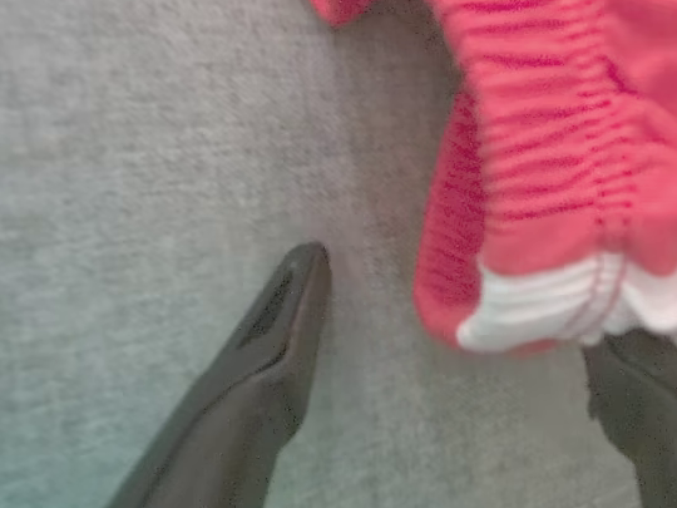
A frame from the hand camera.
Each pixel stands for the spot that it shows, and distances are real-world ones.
<question>How far apart, point to point, are the spot at column 551, row 272 and the spot at column 199, row 255?</question>
<answer>about 5.3 cm</answer>
<question>Let me know the depth of the spot at column 75, row 152.</question>
<answer>about 9.5 cm</answer>
<question>What's the distance from my viewpoint to the spot at column 18, row 29?</question>
<answer>about 9.4 cm</answer>
